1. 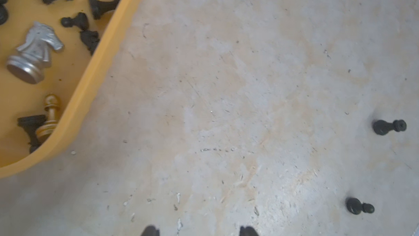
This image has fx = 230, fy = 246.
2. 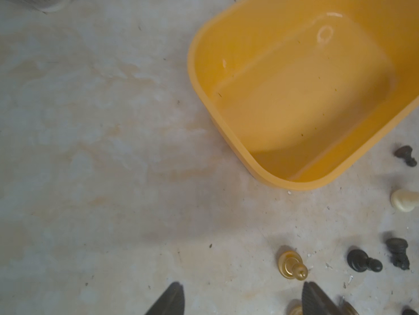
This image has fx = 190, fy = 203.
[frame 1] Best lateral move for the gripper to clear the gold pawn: right.
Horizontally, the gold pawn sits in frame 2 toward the right.
